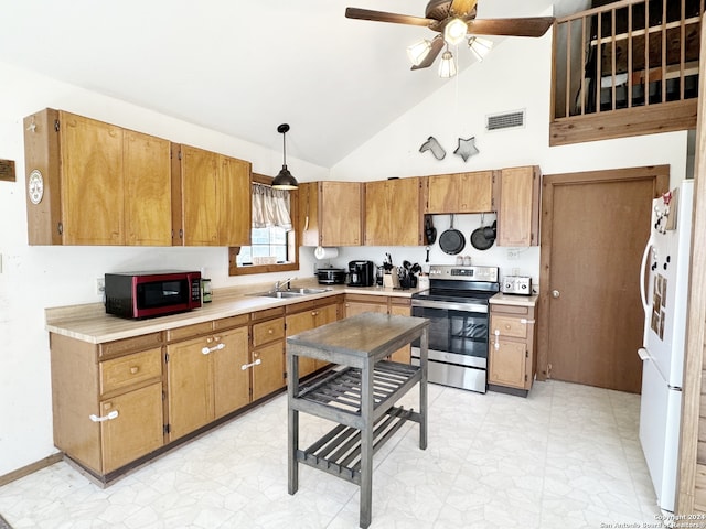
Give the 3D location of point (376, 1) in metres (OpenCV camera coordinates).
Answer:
(0.18, -1.99, 2.77)

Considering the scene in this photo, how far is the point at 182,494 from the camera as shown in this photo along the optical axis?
2119mm

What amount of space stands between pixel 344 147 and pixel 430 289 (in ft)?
6.83

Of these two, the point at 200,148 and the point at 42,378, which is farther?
the point at 200,148

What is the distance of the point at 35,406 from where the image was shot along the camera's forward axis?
7.64ft

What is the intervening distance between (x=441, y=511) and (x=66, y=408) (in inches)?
92.6

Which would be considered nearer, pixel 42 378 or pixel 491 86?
pixel 42 378

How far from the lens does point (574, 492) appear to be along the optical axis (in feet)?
7.00

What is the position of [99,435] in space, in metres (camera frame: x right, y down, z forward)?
(-1.46, 0.99, 2.10)

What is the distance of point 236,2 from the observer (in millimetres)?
2316

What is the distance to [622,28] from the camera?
3.90 meters

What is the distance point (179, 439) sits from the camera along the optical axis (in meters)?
2.55

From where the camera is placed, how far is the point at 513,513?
1.97 m

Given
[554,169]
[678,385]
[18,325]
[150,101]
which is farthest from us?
[554,169]

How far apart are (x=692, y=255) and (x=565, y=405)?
80.2 inches

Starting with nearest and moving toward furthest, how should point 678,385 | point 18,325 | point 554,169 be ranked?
point 678,385 → point 18,325 → point 554,169

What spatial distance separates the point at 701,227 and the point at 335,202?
3.24 meters

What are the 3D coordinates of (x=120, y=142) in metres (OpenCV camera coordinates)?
(-1.49, -0.78, 2.34)

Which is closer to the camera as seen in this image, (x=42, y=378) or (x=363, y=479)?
(x=363, y=479)

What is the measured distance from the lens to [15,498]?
2084mm

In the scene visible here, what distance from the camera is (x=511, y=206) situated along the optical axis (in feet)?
11.8

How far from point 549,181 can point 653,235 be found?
1561 mm

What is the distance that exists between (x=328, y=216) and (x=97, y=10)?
106 inches
